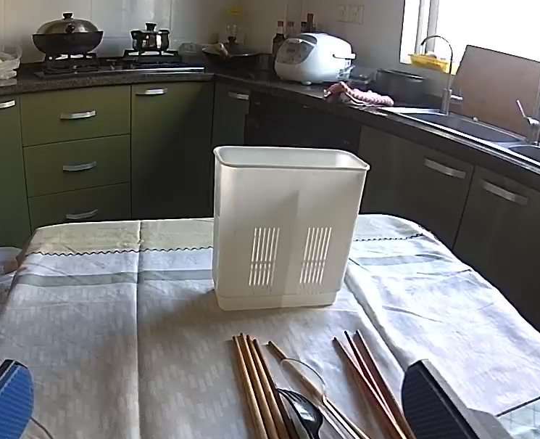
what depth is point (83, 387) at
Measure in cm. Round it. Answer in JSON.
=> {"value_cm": 32}
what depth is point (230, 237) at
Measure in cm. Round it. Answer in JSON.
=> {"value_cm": 41}
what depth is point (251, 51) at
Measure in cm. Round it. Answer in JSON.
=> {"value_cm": 214}
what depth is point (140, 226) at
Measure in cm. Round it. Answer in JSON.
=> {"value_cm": 61}
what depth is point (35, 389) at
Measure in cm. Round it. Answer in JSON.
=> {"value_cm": 31}
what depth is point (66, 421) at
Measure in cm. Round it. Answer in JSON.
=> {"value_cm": 29}
